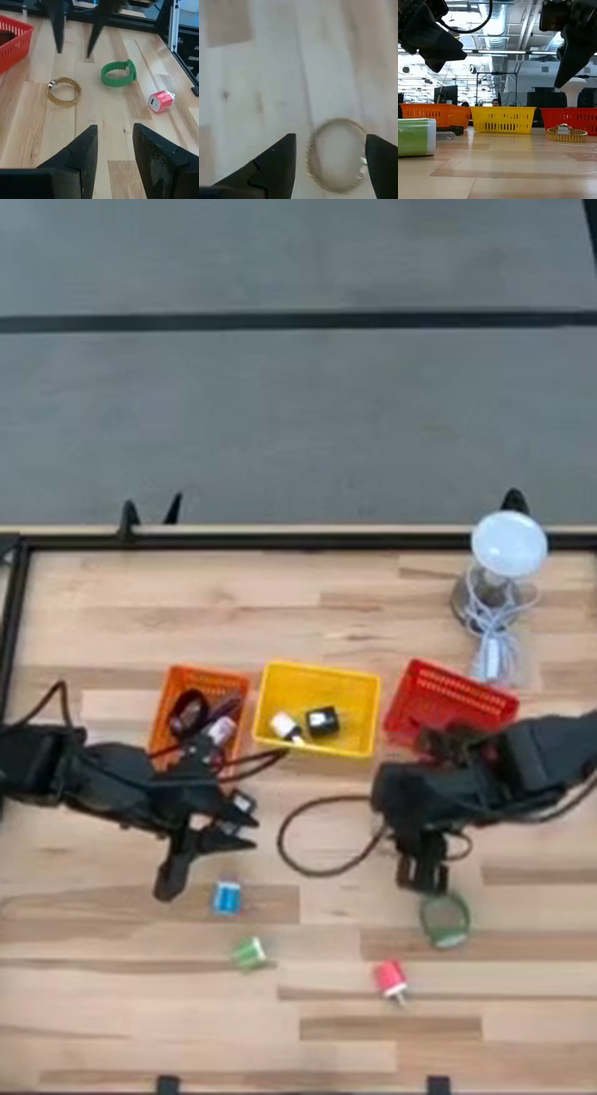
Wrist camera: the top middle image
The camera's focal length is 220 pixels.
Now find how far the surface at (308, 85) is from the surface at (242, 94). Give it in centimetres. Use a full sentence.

The straight-line distance between the surface at (242, 94) and the surface at (308, 85) is 6.2 centimetres.

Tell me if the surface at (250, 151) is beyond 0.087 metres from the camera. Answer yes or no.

yes

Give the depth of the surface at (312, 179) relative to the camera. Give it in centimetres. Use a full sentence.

The camera is separated from the surface at (312, 179) by 18.9 centimetres.

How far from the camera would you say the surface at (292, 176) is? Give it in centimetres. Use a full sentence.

The surface at (292, 176) is at a depth of 9.3 centimetres.

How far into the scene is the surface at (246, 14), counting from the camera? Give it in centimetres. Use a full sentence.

Seen from the camera, the surface at (246, 14) lies at a depth of 22.3 centimetres.

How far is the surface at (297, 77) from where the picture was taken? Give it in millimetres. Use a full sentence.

In camera coordinates, the surface at (297, 77) has a depth of 206 millimetres.

